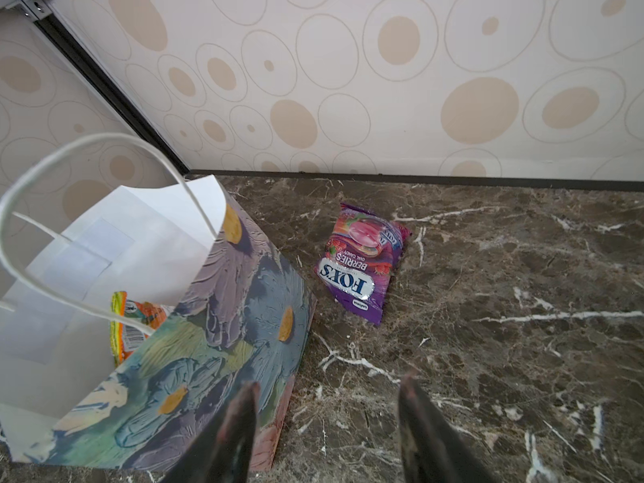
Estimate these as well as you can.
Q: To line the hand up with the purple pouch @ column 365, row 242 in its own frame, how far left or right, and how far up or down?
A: Right 5.9 centimeters, then down 10.0 centimeters
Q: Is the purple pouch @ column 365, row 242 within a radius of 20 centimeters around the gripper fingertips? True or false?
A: False
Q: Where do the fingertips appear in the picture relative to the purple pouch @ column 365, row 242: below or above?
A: Below
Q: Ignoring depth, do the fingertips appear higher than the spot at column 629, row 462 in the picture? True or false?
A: True
